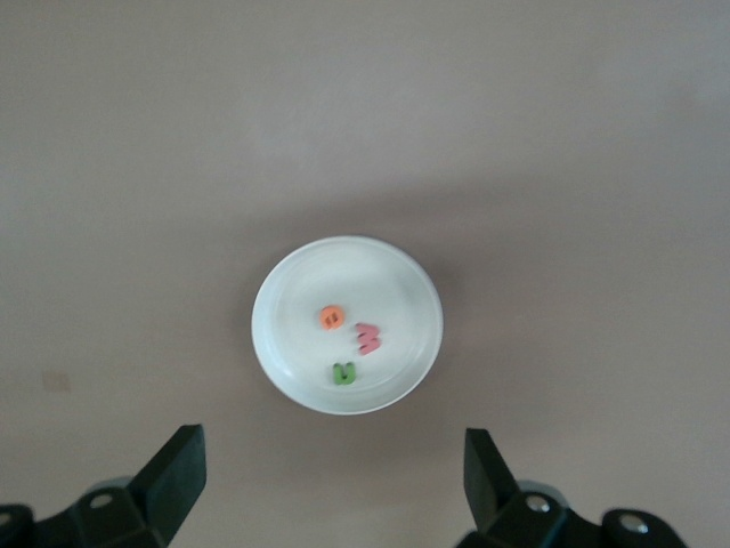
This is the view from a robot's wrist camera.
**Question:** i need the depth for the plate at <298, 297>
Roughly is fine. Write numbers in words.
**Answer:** forty-eight centimetres

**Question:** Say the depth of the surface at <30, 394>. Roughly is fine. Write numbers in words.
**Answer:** fifty centimetres

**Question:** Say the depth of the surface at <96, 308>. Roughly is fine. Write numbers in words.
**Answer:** forty-eight centimetres

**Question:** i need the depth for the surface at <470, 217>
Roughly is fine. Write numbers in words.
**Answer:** forty-six centimetres

